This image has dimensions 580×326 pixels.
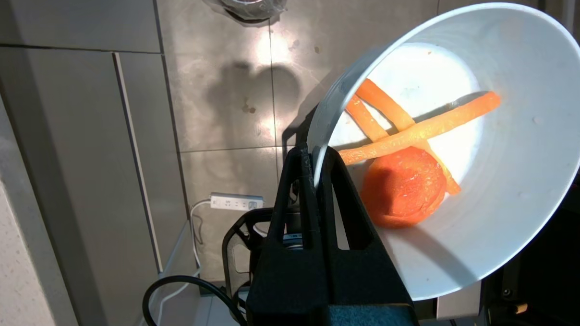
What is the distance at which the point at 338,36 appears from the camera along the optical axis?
3.693 ft

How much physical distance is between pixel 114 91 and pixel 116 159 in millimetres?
149

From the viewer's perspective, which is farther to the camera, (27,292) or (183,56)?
(183,56)

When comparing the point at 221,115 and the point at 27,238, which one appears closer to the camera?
the point at 27,238

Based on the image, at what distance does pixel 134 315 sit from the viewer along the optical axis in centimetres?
68.7

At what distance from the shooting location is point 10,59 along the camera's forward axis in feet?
1.289

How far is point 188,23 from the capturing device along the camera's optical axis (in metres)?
1.067

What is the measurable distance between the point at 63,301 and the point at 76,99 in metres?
0.326

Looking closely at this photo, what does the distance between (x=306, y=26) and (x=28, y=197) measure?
974mm

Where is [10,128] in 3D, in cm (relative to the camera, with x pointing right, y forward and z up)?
(-33.4, 36.5, 4.2)

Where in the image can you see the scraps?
[405, 146]

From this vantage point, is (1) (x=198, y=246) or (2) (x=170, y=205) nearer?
(2) (x=170, y=205)

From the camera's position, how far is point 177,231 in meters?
1.068

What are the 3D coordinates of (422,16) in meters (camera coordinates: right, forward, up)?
(0.472, 1.121, 0.524)

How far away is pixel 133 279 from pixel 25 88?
18.33 inches

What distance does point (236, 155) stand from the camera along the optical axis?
1.233 meters

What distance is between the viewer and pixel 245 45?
1.108 meters

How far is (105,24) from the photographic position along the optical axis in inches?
25.44
